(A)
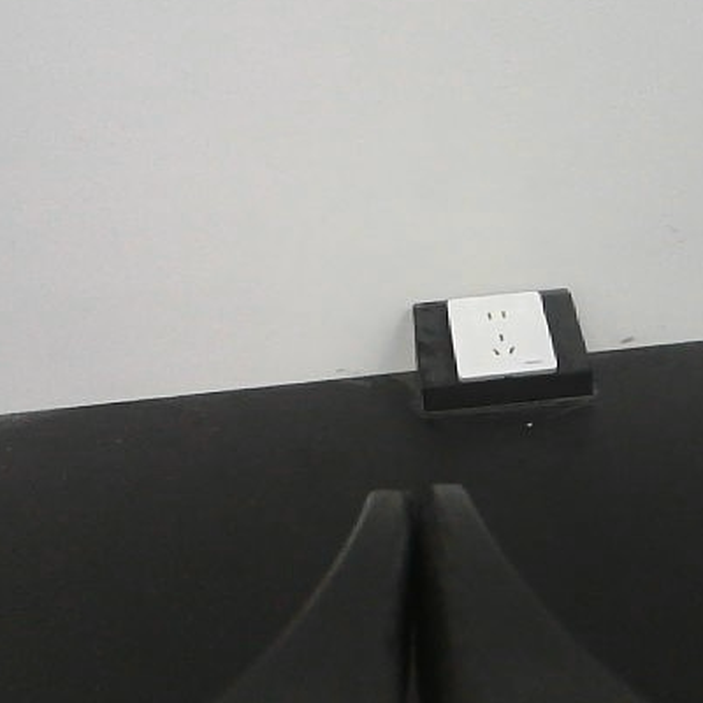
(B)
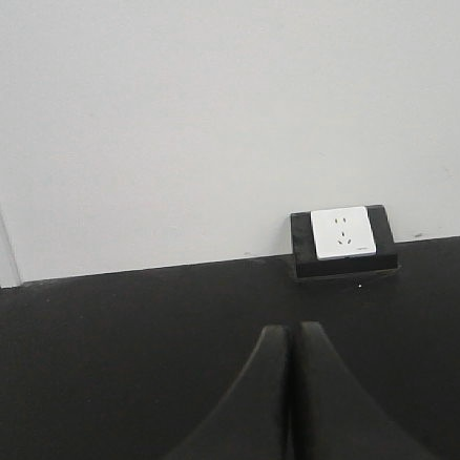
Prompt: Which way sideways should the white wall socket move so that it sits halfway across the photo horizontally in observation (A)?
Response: left

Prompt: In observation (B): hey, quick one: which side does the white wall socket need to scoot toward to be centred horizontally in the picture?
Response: left

